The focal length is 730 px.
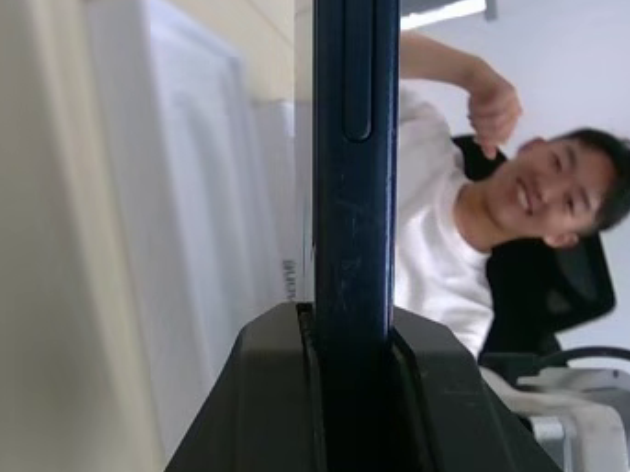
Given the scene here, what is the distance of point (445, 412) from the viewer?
0.069 meters

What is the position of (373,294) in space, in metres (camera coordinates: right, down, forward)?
(0.006, 0.006, 0.079)

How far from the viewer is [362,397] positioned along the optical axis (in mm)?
80

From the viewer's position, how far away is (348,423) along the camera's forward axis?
0.262ft

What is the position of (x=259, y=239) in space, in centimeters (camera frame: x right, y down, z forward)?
(-2.4, 0.2, 32.3)

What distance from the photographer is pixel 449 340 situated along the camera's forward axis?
0.082 metres

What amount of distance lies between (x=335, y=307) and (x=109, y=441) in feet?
0.395

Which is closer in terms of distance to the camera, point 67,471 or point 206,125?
point 67,471

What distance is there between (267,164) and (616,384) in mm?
181

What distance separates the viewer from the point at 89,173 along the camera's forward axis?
191mm

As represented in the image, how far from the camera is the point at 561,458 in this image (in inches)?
8.98

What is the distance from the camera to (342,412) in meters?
0.080

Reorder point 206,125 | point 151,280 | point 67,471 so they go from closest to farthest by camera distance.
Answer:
point 67,471
point 151,280
point 206,125

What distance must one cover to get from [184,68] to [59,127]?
8.3 centimetres

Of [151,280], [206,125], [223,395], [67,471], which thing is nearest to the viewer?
[223,395]

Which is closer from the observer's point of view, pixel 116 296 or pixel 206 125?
pixel 116 296

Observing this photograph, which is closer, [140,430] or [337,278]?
[337,278]

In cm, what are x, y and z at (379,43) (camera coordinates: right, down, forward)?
(0.7, -2.0, 7.5)

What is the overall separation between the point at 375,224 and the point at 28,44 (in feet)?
0.429

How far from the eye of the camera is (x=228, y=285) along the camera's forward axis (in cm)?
27.1

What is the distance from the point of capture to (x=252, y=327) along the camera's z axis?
88mm

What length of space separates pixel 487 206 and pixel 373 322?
1.214m
